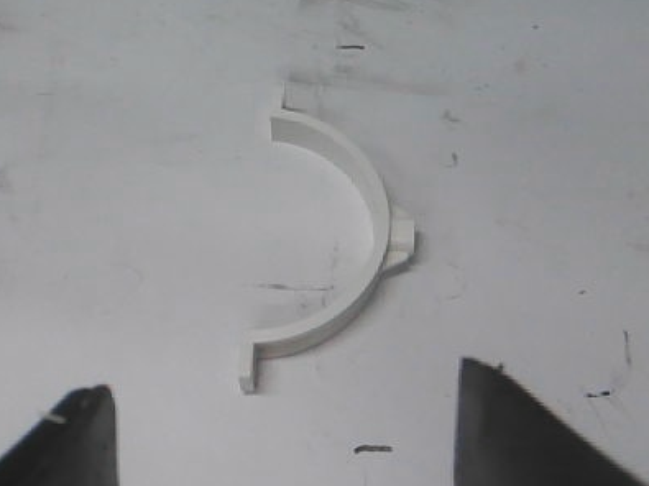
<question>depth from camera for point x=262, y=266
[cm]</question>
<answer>37.6 centimetres</answer>
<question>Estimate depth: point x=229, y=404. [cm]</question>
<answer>34.5 centimetres</answer>
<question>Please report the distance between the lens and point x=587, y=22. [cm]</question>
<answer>44.7 centimetres</answer>
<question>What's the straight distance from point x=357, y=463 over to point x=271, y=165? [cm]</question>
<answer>15.1 centimetres</answer>
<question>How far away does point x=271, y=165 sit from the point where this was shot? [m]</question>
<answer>0.403 metres</answer>
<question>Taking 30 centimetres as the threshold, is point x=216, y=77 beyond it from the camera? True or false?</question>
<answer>true</answer>
